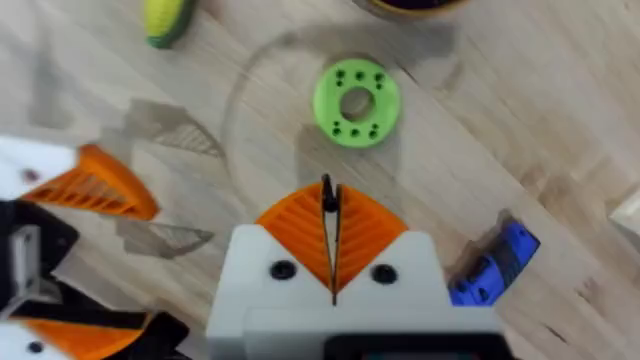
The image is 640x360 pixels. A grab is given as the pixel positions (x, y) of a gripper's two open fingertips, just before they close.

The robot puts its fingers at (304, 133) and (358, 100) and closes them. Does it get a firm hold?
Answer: Yes

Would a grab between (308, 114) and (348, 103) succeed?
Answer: Yes

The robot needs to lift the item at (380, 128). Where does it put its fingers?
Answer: [[323, 139], [402, 106]]

